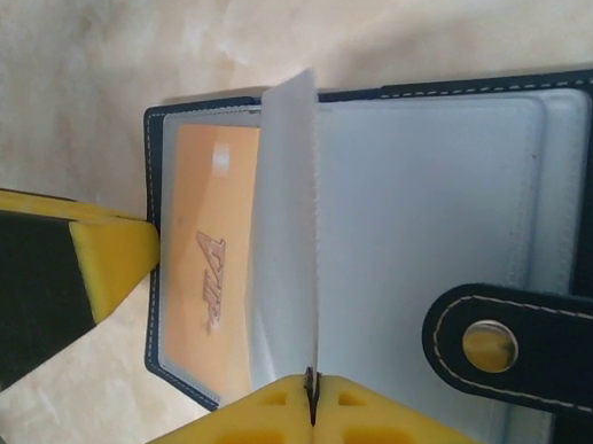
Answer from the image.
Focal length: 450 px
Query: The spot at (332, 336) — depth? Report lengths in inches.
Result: 4.9 in
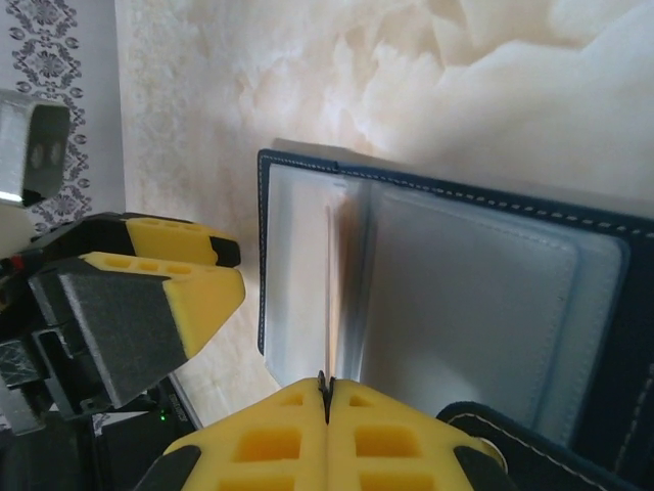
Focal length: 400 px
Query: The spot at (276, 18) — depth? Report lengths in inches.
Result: 6.8 in
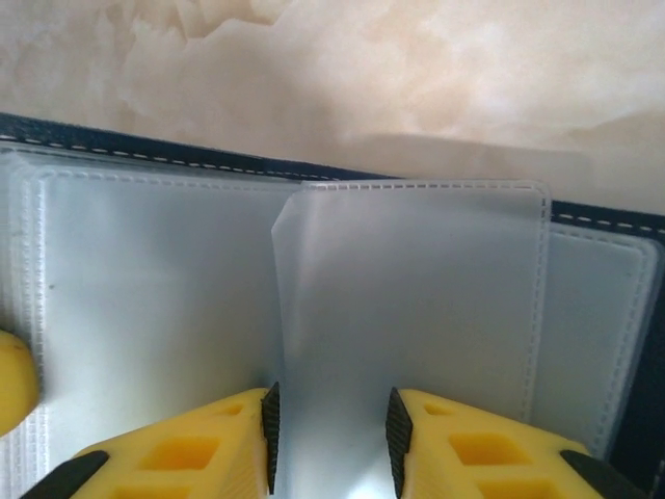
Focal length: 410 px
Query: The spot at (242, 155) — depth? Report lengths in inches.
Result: 4.6 in
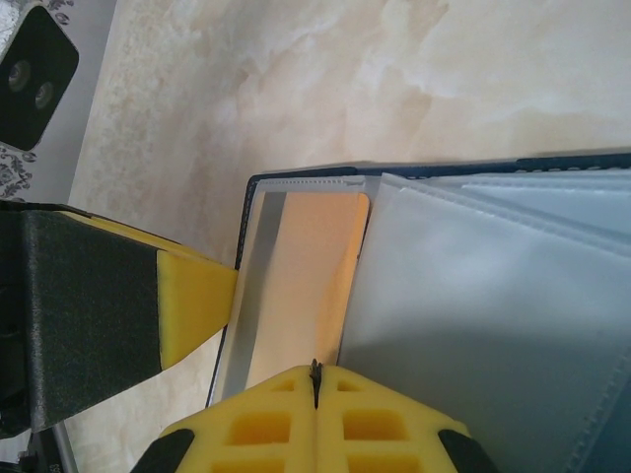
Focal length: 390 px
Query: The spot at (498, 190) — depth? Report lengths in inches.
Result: 3.2 in
